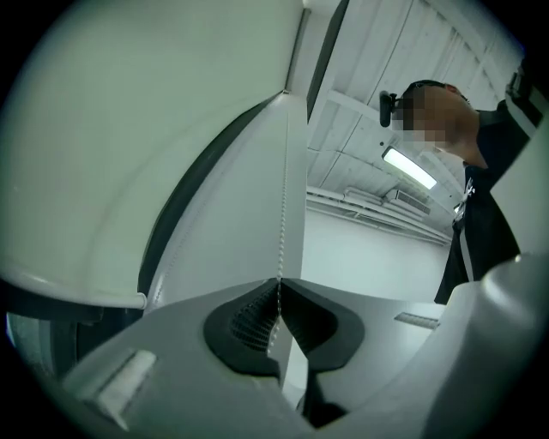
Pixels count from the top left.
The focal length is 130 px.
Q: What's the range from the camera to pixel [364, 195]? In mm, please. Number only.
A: 1896
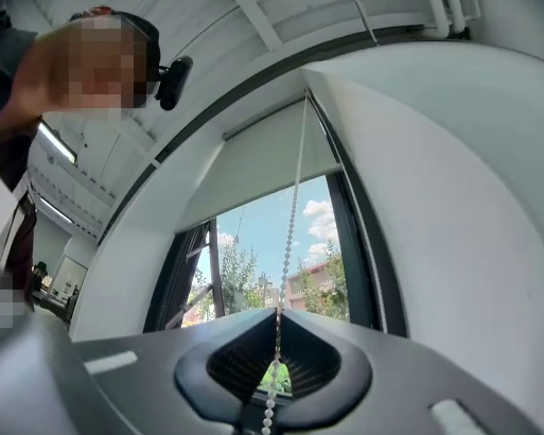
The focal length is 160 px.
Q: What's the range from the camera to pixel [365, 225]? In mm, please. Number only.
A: 272
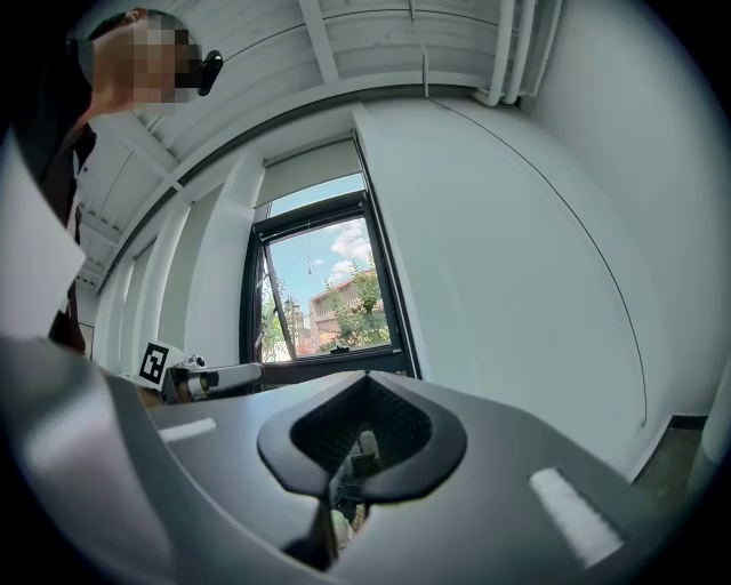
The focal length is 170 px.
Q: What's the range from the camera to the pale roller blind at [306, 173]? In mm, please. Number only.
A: 942
